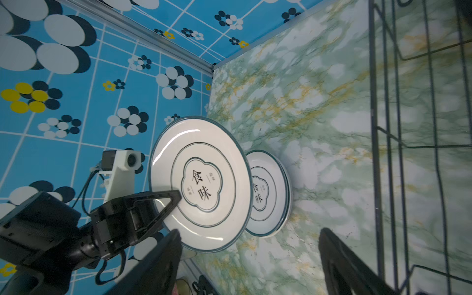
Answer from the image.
> How far apart are the fingertips and the plate at x=199, y=164 in cm?
about 16.0 centimetres
